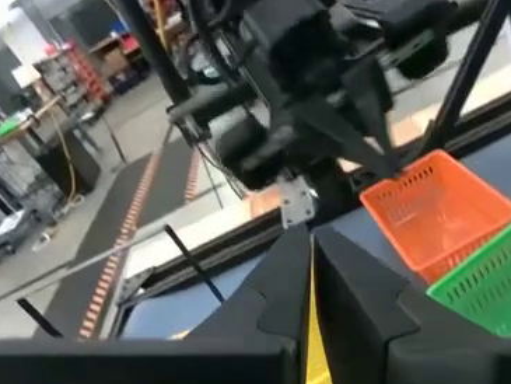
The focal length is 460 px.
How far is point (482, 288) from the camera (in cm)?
39.9
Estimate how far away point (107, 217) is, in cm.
327.6
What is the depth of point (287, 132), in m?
0.33
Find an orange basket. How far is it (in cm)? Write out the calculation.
Location: (438, 210)
Opposite edges: (392, 243), (477, 177)
Apparent size = sqrt((477 - 392)**2 + (243 - 177)**2) = 108 px
Real size ~ 12.3 cm
Distance from the camera = focal length * real size / apparent size = 460 * 12.3 / 108 = 52.4 cm
